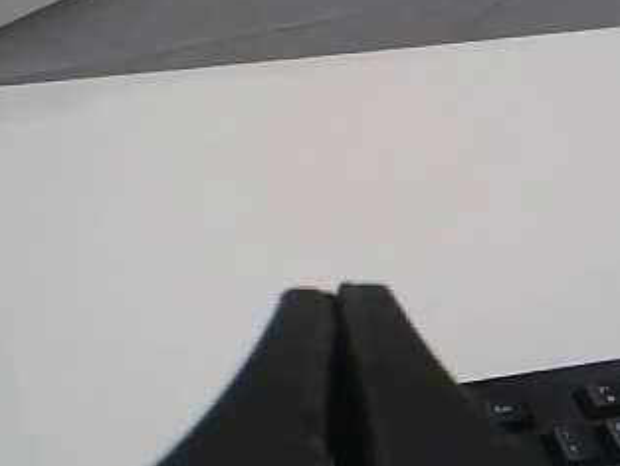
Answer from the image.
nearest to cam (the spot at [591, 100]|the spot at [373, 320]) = spot at [373, 320]
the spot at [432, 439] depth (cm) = 8.4
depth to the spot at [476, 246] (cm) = 46.7
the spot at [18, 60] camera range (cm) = 95.7
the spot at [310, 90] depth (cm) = 59.6
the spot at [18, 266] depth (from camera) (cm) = 47.2
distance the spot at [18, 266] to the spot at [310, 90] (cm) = 21.2
